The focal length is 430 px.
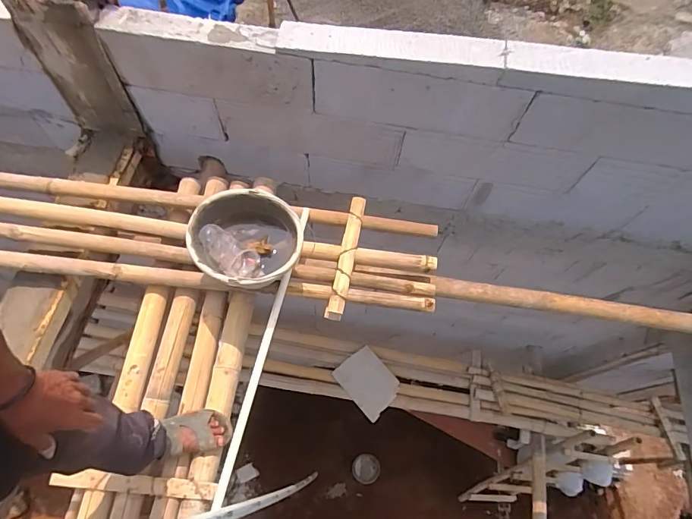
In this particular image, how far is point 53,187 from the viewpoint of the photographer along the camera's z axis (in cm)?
133.3

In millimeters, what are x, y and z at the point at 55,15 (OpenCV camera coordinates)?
(-789, -664, 1180)

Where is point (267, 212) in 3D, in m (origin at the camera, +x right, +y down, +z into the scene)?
(-0.222, -0.132, 1.227)

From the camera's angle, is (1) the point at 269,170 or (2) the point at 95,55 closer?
(2) the point at 95,55

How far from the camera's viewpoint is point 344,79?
121.7 centimetres

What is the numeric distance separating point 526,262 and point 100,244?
1753mm

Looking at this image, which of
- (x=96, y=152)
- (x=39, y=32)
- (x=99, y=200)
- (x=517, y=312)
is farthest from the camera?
(x=517, y=312)

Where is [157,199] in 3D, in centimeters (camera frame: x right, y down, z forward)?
(-59.2, -18.7, 136.2)

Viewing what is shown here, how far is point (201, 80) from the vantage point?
51.82 inches

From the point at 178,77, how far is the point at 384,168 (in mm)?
728

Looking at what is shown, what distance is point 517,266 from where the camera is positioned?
2090 millimetres

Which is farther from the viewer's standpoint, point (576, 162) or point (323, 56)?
point (576, 162)

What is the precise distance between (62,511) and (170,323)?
0.514 m

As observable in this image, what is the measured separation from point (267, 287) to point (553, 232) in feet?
3.910

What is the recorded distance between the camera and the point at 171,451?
1.099 meters

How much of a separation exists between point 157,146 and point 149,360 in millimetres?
830

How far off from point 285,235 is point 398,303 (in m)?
0.399

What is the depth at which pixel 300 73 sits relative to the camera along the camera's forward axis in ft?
3.996

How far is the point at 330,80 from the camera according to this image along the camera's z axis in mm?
1226

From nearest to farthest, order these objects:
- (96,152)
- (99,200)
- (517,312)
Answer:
1. (99,200)
2. (96,152)
3. (517,312)

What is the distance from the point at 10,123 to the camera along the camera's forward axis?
163.5 cm

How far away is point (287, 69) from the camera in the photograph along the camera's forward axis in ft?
3.988

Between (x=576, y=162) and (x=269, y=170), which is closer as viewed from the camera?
(x=576, y=162)
